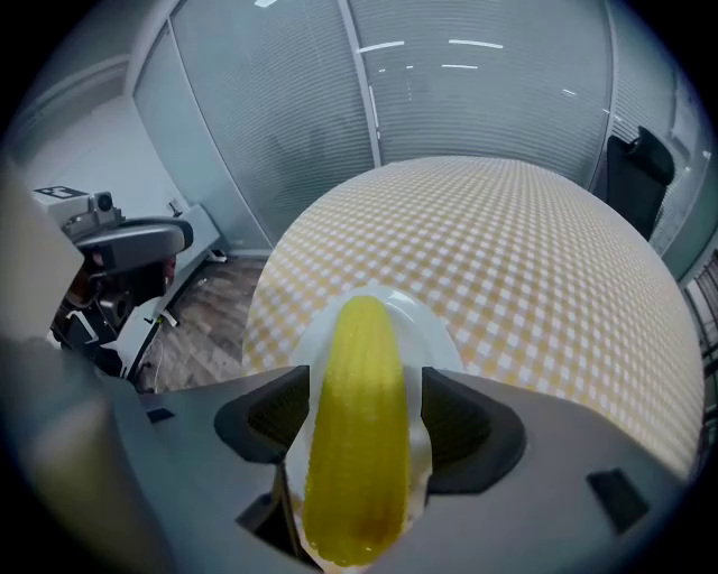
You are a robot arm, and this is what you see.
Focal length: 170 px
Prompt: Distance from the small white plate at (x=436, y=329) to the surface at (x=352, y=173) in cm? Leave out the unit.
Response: 91.4

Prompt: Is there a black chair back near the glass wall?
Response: Yes, on the right

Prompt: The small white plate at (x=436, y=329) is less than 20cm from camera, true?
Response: Yes

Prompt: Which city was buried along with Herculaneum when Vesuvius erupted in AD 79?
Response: Pompeii

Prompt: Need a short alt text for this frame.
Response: Wrist view of corn above a plate

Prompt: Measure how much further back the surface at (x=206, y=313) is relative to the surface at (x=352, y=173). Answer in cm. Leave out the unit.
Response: 60.7

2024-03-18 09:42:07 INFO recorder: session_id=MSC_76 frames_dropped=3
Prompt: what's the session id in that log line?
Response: MSC_76

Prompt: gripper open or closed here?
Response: It's closed around the yellow corn cob, with a jaw on each side.

